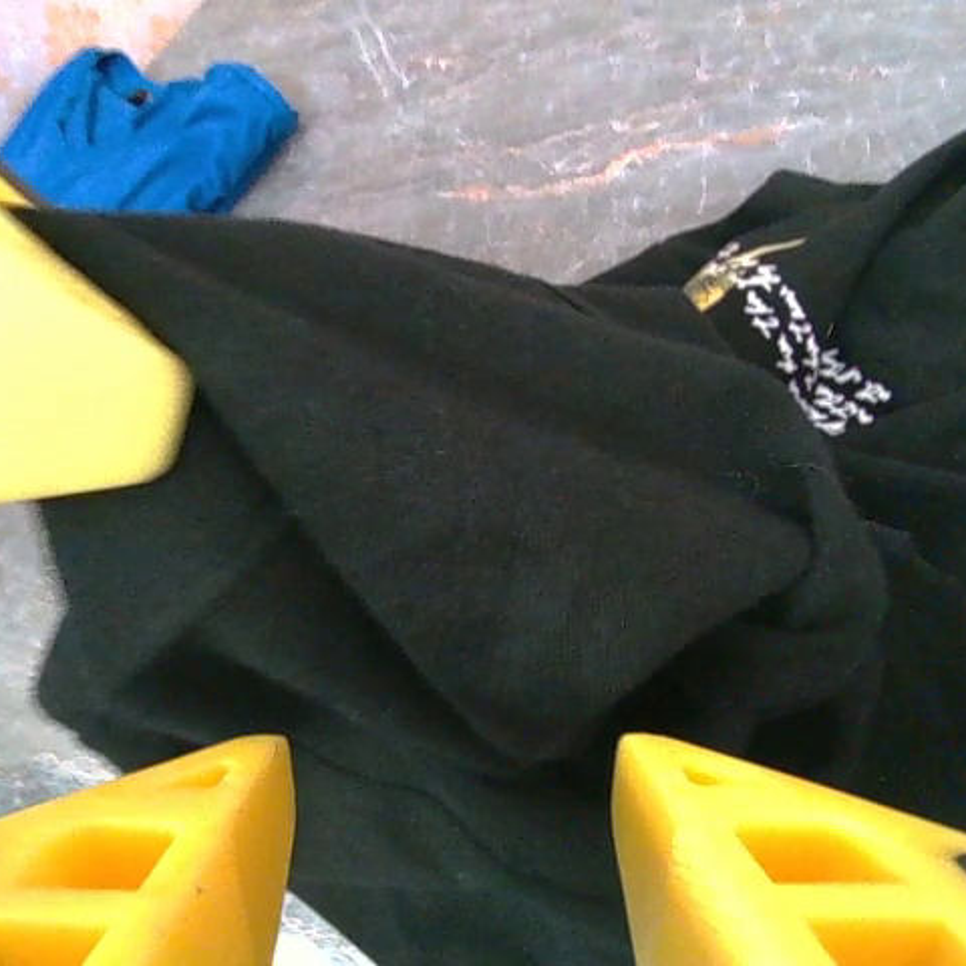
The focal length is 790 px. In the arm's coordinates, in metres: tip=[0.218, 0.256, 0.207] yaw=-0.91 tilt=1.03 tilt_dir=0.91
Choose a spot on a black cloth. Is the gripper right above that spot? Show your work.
Black cloth: at (423, 532)
Going straight down, the gripper lands at: (684, 873)
Offset right in the picture ≈ 0.002 m
Offset up in the picture ≈ 0.025 m
Picture right, in the arm's axes = (cos(yaw), sin(yaw)) = (cos(-0.91), sin(-0.91)) = (0.614, -0.790)
Picture up, in the arm's axes = (-sin(yaw), cos(yaw)) = (0.790, 0.614)
Move = offset right × picture right + offset up × picture up = 0.002 × (0.614, -0.790) + 0.025 × (0.790, 0.614) = (0.021, 0.014) m
Goal = tip + move = (0.218, 0.256) + (0.021, 0.014) = (0.239, 0.270) m
Length of the move = √(0.021² + 0.014²) = 0.025 m
Lined up (within 0.02 m)? 0.025 ≥ 0.02, so no
